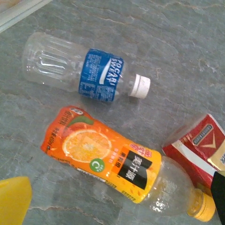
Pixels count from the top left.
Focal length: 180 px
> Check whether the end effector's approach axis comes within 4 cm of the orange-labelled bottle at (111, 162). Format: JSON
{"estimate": false}
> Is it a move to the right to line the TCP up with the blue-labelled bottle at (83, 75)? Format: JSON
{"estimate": false}
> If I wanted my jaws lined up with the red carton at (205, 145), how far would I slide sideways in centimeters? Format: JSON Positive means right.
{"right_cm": 9.6}
